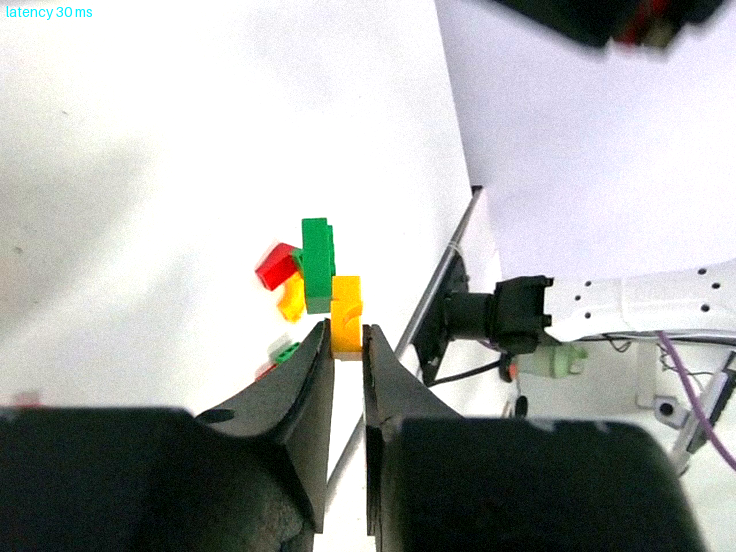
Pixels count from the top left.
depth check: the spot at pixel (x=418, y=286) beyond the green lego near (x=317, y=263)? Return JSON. {"result": true}
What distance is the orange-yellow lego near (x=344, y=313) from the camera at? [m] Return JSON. {"result_m": 0.142}
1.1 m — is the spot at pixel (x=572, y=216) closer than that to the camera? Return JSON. {"result": true}
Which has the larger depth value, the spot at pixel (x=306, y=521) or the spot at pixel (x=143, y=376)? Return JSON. {"result": "spot at pixel (x=143, y=376)"}
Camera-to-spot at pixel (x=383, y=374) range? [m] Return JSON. {"result_m": 0.098}
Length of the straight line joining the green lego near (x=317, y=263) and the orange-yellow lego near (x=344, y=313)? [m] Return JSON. {"result_m": 0.024}
